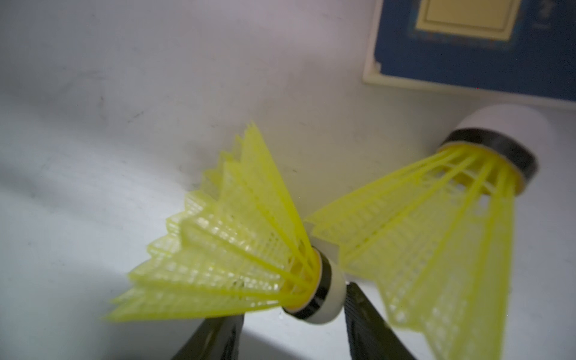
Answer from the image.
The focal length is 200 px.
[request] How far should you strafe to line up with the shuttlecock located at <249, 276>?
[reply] It's 1.4 centimeters to the left.
